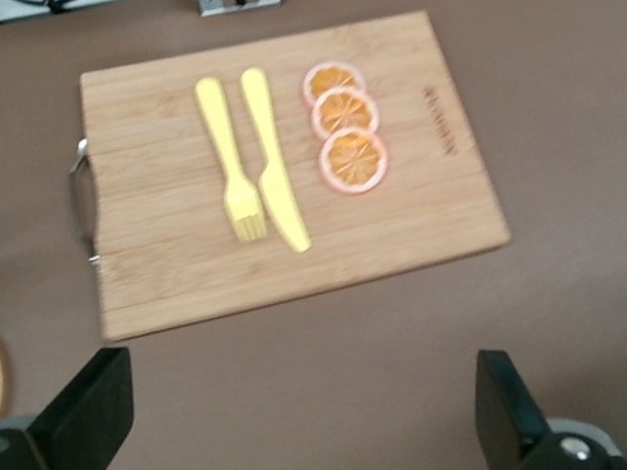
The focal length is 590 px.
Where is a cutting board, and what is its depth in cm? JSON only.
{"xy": [176, 268], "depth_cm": 46.3}
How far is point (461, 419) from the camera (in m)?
0.44
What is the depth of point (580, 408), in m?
0.45
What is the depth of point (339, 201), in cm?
49.0
